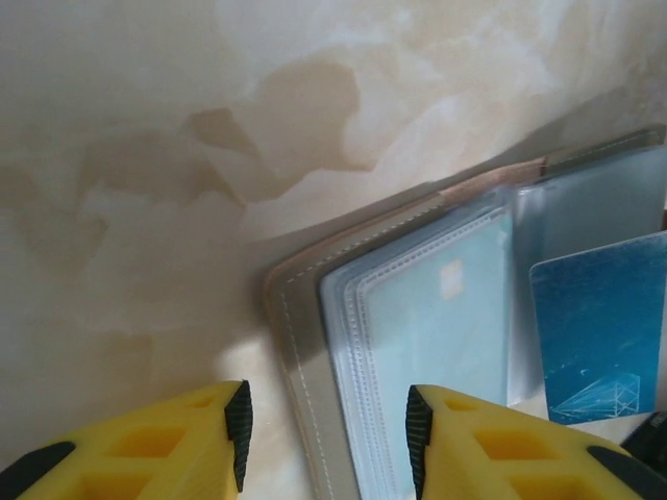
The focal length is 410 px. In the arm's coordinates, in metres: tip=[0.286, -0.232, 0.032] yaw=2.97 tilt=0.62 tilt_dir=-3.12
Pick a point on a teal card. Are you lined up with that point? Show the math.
Teal card: at (438, 313)
Going straight down, the gripper lands at: (291, 365)
Gap right in the picture ~ 0.042 m
Gap up in the picture ~ 0.007 m
Picture right, in the arm's axes = (cos(yaw), sin(yaw)) = (cos(2.97), sin(2.97)) = (-0.985, 0.171)
Picture up, in the arm's axes = (-sin(yaw), cos(yaw)) = (-0.171, -0.985)
Move = gap right * picture right + gap up * picture up = 0.042 * (-0.985, 0.171) + 0.007 * (-0.171, -0.985) = (-0.043, 0.000) m
Target = tip + move = (0.286, -0.232) + (-0.043, 0.000) = (0.243, -0.232) m
Length of the move = sqrt((-0.043)**2 + 0.000**2) = 0.043 m
Lined up (within 0.02 m)? 0.043 >= 0.02, so no
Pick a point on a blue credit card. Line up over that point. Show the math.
Blue credit card: at (599, 323)
Going straight down, the gripper lands at: (291, 365)
Gap right in the picture ~ 0.094 m
Gap up in the picture ~ -0.001 m
Picture right, in the arm's axes = (cos(yaw), sin(yaw)) = (cos(2.97), sin(2.97)) = (-0.985, 0.171)
Picture up, in the arm's axes = (-sin(yaw), cos(yaw)) = (-0.171, -0.985)
Move = gap right * picture right + gap up * picture up = 0.094 * (-0.985, 0.171) + (-0.001) * (-0.171, -0.985) = (-0.092, 0.017) m
Target = tip + move = (0.286, -0.232) + (-0.092, 0.017) = (0.194, -0.215) m
Length of the move = sqrt((-0.092)**2 + 0.017**2) = 0.094 m
Lined up before the move (within 0.02 m)? 0.094 >= 0.02, so no
